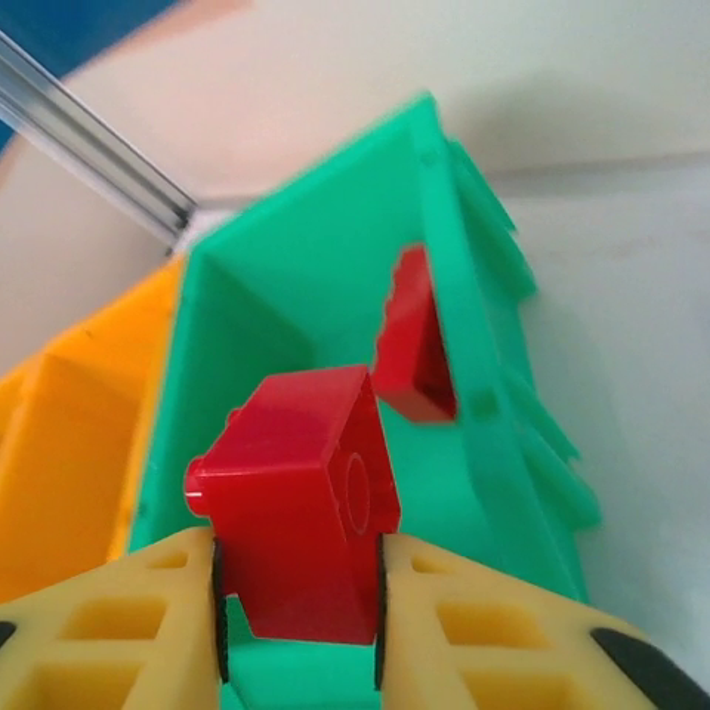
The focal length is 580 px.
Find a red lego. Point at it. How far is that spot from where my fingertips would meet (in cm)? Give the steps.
Where the fingertips would meet: pixel (301, 562), depth ≈ 9.4 cm
Red lego: pixel (299, 511), depth ≈ 7.7 cm
Ahead = object depth - fingertip depth = 7.7 - 9.4 = -1.7 cm
Right of the fingertips ≈ 0.0 cm
Down from the fingertips ≈ -1.3 cm
Distance = √(ahead² + right² + down²) = √((-1.7)² + 0.0² + (-1.3)²) = 2.1 cm
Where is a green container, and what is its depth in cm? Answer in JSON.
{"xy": [266, 281], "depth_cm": 25.8}
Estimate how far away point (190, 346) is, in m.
0.220
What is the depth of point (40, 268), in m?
0.488
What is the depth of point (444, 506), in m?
0.200
